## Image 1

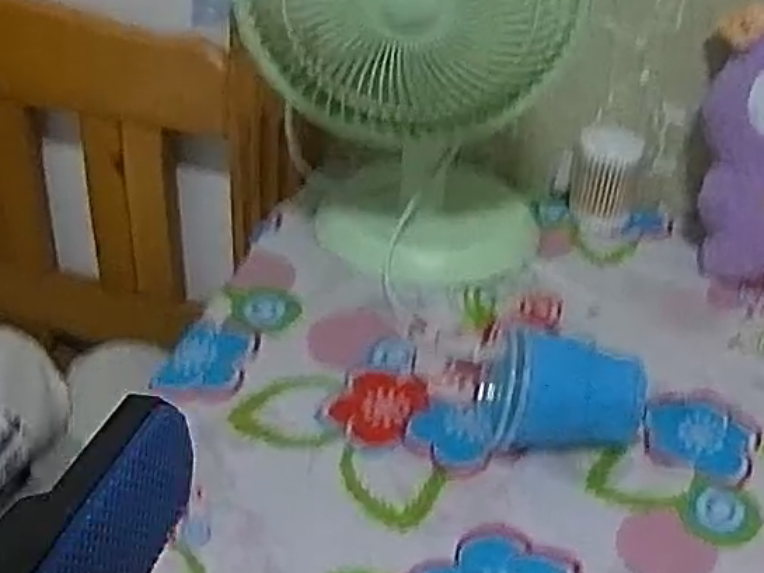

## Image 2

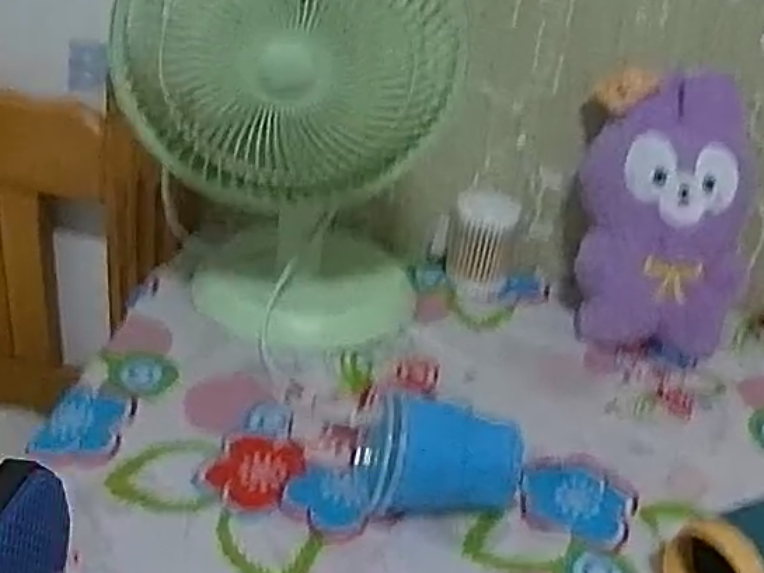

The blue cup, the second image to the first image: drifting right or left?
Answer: right
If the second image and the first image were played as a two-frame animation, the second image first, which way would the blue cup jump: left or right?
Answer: right
